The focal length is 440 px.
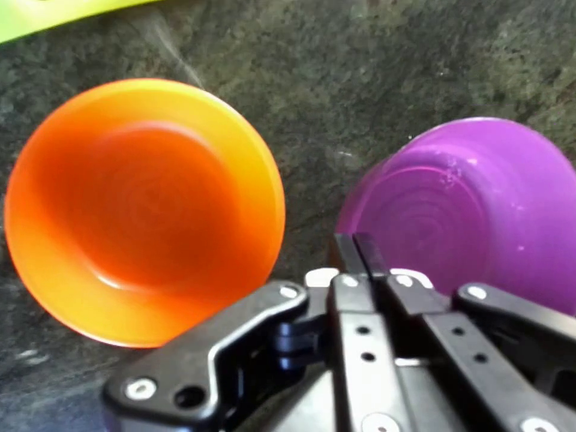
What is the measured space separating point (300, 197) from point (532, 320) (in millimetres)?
171

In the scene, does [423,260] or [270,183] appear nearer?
[270,183]

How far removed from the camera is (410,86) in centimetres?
28.1

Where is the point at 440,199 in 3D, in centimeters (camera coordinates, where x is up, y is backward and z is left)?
(0.8, -22.6, -7.7)

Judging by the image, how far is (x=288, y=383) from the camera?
12.0 centimetres

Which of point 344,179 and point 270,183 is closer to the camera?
point 270,183

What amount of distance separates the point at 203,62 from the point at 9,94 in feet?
0.33

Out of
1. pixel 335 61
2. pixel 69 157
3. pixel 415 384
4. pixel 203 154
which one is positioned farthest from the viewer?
pixel 335 61

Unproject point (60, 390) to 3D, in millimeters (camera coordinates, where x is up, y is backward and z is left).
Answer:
(-98, -241, 128)

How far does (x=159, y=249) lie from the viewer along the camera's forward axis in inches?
9.17

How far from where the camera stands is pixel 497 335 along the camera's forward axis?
0.374 ft

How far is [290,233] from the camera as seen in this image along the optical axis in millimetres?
270

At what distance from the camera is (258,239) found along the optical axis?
22.0 cm

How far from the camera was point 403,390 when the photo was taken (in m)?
0.08

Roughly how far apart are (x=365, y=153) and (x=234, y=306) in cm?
18.6

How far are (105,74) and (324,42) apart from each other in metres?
0.12

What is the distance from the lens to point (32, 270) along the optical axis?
0.600 feet

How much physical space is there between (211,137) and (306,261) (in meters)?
0.10

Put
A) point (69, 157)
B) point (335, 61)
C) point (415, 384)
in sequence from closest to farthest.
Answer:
point (415, 384) → point (69, 157) → point (335, 61)

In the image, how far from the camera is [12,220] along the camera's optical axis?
0.578 feet

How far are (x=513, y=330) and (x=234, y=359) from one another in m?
0.07

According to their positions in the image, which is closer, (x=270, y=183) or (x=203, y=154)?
(x=270, y=183)

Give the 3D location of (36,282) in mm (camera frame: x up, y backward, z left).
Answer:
(-28, -183, 107)
